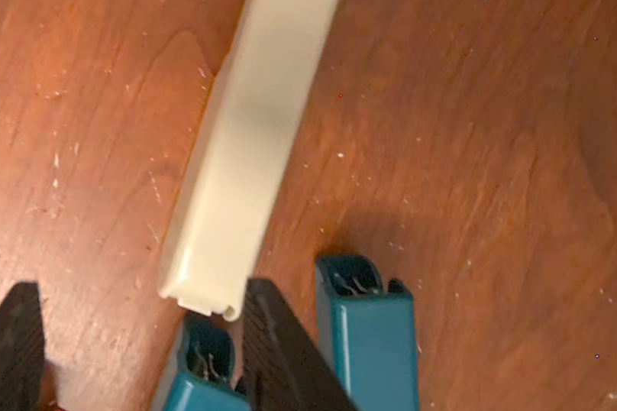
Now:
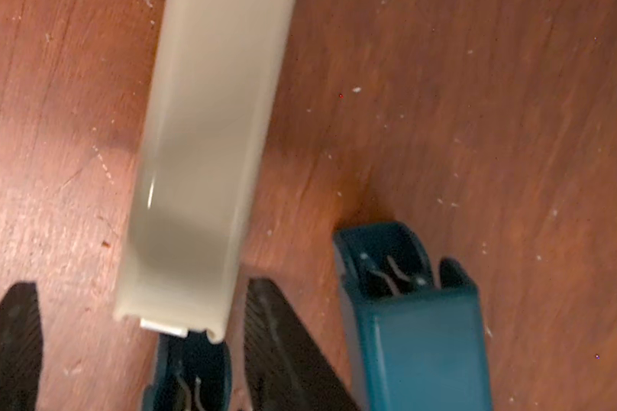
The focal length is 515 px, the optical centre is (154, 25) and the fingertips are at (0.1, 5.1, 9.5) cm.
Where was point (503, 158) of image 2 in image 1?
[436, 218]
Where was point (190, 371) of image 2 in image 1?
[205, 349]
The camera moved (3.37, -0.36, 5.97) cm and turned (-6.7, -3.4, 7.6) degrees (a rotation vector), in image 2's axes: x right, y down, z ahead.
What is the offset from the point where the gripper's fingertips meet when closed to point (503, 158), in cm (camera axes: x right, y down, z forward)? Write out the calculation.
Same point in image 1: (436, 218)
Lens distortion: small, but non-square pixels can throw off triangulation
Estimated depth ≈ 14.7 cm
Right of the camera ≈ 10.0 cm
Down from the camera ≈ 3.6 cm
Offset = (right, down, depth) − fingertips = (10.0, 3.6, 14.7) − (0.1, 5.1, 9.5) = (9.9, -1.5, 5.2) cm
If I closed now, would that point be between the fingertips? no
